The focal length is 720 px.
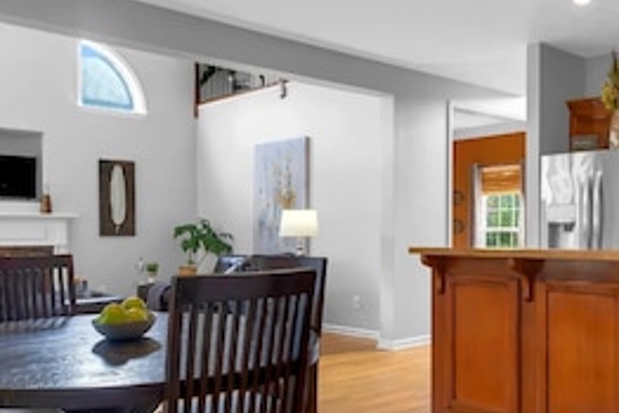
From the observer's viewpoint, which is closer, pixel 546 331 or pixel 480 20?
pixel 546 331

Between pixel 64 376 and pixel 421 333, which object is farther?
pixel 421 333

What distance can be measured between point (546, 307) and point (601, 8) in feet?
7.74

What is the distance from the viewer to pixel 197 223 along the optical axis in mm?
8931

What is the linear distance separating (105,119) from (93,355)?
6709 millimetres

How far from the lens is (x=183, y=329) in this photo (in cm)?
153

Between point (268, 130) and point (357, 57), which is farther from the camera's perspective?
point (268, 130)

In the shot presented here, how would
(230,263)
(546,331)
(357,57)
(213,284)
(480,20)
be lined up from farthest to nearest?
(230,263) → (357,57) → (480,20) → (546,331) → (213,284)

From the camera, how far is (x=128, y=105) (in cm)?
861

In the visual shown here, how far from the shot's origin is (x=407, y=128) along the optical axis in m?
6.66

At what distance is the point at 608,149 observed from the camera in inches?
214

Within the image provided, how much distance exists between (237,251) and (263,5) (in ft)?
13.7

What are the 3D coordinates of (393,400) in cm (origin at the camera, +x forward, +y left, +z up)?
(443, -52, -121)

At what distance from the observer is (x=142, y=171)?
8.56 meters

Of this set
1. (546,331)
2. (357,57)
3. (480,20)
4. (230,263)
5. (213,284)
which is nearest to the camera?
(213,284)

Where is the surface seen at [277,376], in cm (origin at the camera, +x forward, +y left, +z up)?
(172, 8, -41)

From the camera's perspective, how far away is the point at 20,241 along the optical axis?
24.3 feet

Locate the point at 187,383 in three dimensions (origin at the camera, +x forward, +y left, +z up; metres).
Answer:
(1.55, 0.27, -0.39)

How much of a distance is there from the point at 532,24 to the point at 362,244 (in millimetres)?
2754

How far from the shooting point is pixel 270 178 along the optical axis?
8.03 metres

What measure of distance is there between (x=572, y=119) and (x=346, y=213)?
2.36 m

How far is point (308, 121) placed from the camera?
7.68 m

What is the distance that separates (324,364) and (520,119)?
451 cm
